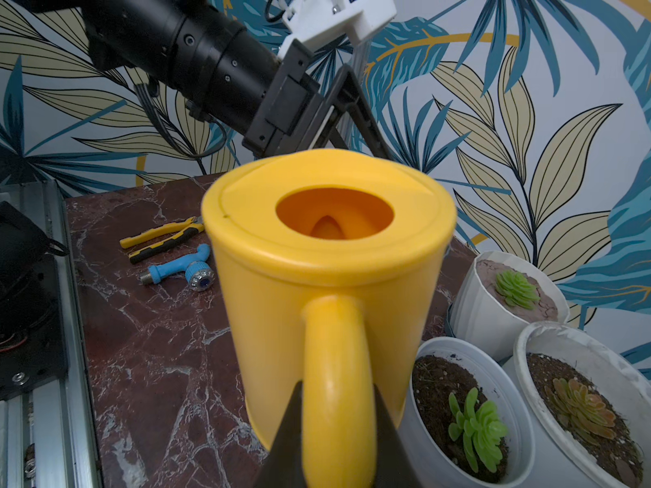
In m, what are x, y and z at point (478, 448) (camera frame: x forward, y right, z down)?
(0.252, 0.143, 0.178)

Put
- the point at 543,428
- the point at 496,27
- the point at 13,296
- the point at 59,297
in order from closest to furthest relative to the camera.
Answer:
the point at 543,428, the point at 13,296, the point at 59,297, the point at 496,27

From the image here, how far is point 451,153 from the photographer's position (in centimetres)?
65.1

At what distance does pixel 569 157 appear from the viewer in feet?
1.578

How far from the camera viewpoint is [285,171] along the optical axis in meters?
0.119

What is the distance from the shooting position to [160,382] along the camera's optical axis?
0.350 metres

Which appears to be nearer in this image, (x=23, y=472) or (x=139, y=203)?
(x=23, y=472)

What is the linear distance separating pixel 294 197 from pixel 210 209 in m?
0.032

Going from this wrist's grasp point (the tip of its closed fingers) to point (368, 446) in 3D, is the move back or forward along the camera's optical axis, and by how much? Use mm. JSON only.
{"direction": "back", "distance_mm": 40}

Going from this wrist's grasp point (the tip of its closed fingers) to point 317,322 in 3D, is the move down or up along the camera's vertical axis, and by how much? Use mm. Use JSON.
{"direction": "up", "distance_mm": 31}

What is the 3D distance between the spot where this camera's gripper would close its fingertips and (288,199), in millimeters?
69

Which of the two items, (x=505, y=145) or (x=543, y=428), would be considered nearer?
(x=543, y=428)

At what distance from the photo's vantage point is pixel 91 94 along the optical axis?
0.519 m

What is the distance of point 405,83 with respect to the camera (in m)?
0.700

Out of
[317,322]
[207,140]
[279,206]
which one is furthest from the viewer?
[207,140]

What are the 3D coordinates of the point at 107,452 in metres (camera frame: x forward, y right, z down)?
(0.299, -0.227, 0.203)

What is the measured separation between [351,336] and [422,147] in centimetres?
73.9

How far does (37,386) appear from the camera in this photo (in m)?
0.326

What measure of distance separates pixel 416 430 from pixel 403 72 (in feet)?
2.413

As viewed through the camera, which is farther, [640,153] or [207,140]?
[207,140]

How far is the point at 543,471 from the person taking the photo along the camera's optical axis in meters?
0.267

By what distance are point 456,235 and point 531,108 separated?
0.297 metres

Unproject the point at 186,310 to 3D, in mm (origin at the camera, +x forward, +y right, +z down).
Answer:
(421, -206, 92)

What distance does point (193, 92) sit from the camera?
180mm

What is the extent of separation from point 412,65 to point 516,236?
18.01 inches

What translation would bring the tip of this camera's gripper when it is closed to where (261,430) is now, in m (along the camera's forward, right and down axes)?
(0.029, -0.033, 0.028)
